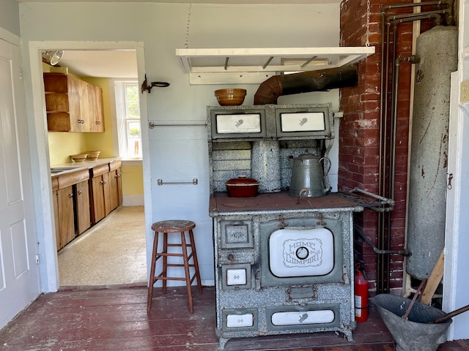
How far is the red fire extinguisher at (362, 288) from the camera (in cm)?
239.8
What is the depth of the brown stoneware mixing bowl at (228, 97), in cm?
251.8
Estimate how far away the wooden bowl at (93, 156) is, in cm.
571.3
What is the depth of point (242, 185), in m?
2.463
